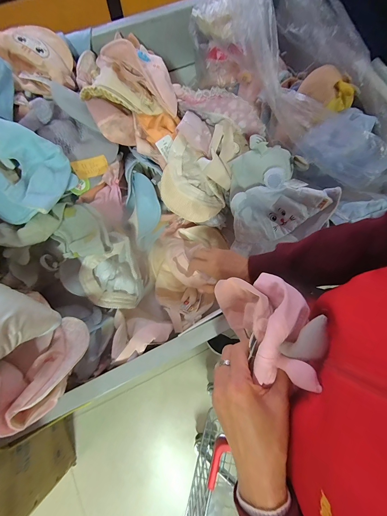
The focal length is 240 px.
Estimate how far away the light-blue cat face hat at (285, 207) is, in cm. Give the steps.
Edges: (233, 228), (340, 187)
Actual size ≈ 25.2 cm
Apparent size = √((340 - 233)² + (228 - 187)²) = 115 px
Depth = focal length · actual size / apparent size = 240 · 25.2 / 115 = 52.6 cm
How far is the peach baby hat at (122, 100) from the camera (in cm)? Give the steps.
Edges: (97, 56), (166, 164)
Actual size ≈ 25.9 cm
Apparent size = √((166 - 97)² + (164 - 56)²) = 128 px
Depth = focal length · actual size / apparent size = 240 · 25.9 / 128 = 48.6 cm
